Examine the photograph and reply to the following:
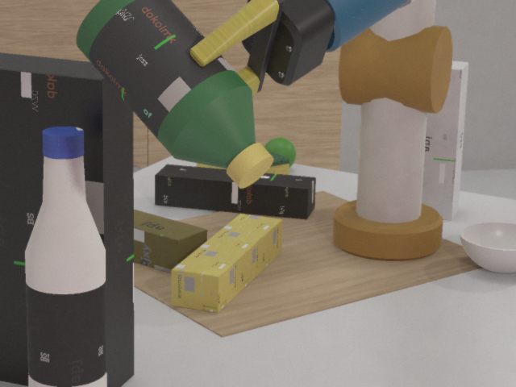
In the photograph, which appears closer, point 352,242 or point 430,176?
point 352,242

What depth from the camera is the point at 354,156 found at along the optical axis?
502.6cm

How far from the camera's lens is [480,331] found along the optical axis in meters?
1.260

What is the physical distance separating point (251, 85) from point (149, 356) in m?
0.312

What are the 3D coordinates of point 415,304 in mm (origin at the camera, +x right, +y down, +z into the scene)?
(151, 107, 1321)

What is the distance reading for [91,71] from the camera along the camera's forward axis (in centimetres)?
105.2

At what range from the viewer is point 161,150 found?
3011 mm

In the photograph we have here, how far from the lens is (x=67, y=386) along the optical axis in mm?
1036

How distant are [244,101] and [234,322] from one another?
1.310 ft

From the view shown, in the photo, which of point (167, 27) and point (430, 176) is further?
point (430, 176)

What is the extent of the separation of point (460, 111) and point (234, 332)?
446 mm

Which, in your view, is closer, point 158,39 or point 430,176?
point 158,39

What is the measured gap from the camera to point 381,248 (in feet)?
4.669

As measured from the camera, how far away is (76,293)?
39.99 inches

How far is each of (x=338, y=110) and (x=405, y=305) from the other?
1778mm

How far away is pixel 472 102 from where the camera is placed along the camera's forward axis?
5.062 m

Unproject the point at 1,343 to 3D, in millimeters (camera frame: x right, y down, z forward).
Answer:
(-210, 122, 1124)
